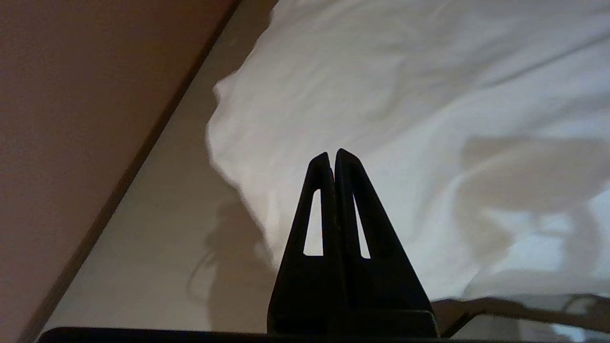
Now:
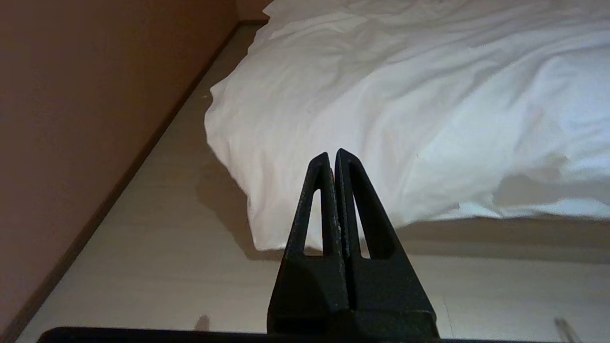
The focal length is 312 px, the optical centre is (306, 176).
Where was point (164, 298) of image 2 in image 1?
[178, 288]
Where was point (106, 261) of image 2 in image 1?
[122, 238]
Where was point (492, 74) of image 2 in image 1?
out of view
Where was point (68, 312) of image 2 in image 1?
[87, 289]
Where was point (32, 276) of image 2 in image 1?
[49, 252]
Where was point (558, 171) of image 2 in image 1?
out of view
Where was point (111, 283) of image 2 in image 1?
[127, 263]
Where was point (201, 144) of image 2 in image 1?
hidden
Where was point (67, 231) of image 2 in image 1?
[81, 205]
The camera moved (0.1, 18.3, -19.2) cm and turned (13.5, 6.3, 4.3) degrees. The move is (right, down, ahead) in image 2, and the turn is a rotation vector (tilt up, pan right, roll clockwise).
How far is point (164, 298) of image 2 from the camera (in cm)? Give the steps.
Match in image 1: (178, 288)
Lens distortion: small
Without the rotation = (178, 288) rotated by (-13.5, -6.3, -4.3) degrees = (129, 404)
Disparity in y = 404 - 298 = 106 px
Pixels from centre = 404 - 176 = 228 px
Depth = (focal length * move down - pixels from centre * move ahead) / disparity = (312 * 18.3 - 228 * (-19.2)) / 106 = (5709.6 - (-4377.6)) / 106 = 10087.2 / 106 = 95.2 cm
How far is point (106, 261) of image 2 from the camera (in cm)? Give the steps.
Match in image 1: (122, 238)
Lens distortion: small
Without the rotation = (122, 238) rotated by (-13.5, -6.3, -4.3) degrees = (62, 347)
Disparity in y = 347 - 261 = 86 px
Pixels from centre = 347 - 176 = 171 px
Depth = (focal length * move down - pixels from centre * move ahead) / disparity = (312 * 18.3 - 171 * (-19.2)) / 86 = (5709.6 - (-3283.2)) / 86 = 8992.8 / 86 = 104.6 cm
